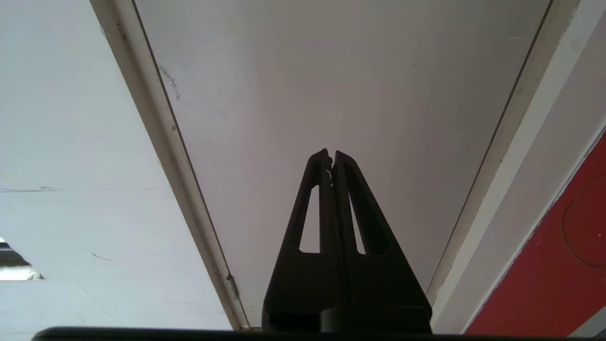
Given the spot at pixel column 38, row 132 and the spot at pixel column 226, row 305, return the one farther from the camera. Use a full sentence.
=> In this photo, of the spot at pixel column 38, row 132 and the spot at pixel column 226, row 305, the more distant one is the spot at pixel column 226, row 305.
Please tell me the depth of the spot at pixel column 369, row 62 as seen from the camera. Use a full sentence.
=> The depth of the spot at pixel column 369, row 62 is 0.409 m.
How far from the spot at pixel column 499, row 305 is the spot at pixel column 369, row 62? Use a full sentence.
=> The distance separating the spot at pixel column 369, row 62 and the spot at pixel column 499, row 305 is roughly 0.618 m.
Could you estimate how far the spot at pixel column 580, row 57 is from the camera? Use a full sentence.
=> Looking through the camera, the spot at pixel column 580, row 57 is about 0.370 m away.
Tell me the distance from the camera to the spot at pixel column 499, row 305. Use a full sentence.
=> By my estimate, the spot at pixel column 499, row 305 is 0.672 m from the camera.
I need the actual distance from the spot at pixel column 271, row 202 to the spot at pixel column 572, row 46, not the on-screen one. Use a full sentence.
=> The distance separating the spot at pixel column 271, row 202 and the spot at pixel column 572, row 46 is roughly 0.490 m.
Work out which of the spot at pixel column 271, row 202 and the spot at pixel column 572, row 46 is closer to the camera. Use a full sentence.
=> Looking at the spot at pixel column 271, row 202 and the spot at pixel column 572, row 46, the camera sits closer to the spot at pixel column 572, row 46.
